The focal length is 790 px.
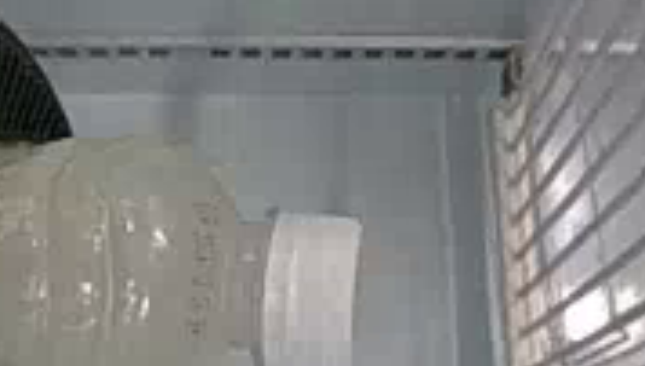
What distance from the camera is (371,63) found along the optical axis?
14.65 inches

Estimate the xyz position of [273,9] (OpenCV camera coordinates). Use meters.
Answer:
(-0.021, -0.073, 0.338)

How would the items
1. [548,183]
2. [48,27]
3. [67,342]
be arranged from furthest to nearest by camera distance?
[48,27] → [548,183] → [67,342]

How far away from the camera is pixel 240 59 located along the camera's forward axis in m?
0.369

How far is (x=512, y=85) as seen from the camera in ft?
1.172

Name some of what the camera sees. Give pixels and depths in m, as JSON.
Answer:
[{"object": "white cap", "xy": [309, 291], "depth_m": 0.144}]

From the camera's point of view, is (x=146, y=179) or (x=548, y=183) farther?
(x=548, y=183)

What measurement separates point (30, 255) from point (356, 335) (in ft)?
0.798

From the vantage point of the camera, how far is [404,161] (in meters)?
0.386

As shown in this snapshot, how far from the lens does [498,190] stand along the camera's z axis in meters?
0.360

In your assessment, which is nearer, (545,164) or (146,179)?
(146,179)

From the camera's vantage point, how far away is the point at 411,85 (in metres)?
0.387

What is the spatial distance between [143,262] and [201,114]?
0.262m

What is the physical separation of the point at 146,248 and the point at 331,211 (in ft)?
0.798

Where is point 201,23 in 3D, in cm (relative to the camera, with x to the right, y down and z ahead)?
(-5.3, -6.8, 34.8)

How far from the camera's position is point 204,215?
14.4cm

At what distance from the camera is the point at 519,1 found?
0.332 m

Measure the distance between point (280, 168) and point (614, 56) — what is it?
179mm
